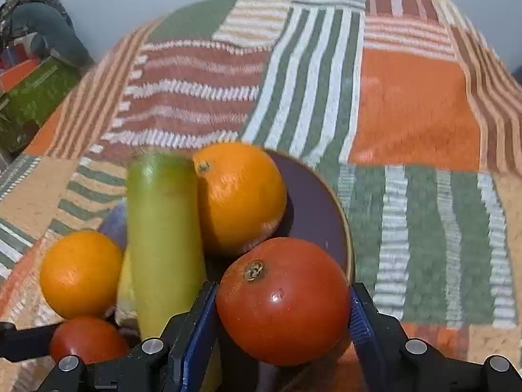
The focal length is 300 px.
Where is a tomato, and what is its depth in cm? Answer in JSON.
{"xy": [283, 302], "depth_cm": 9.0}
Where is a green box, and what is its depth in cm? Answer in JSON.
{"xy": [52, 88], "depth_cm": 99.4}
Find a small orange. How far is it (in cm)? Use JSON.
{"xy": [81, 267], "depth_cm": 13.9}
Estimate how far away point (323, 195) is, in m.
0.169
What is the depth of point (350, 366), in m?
0.121
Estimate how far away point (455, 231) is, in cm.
15.6
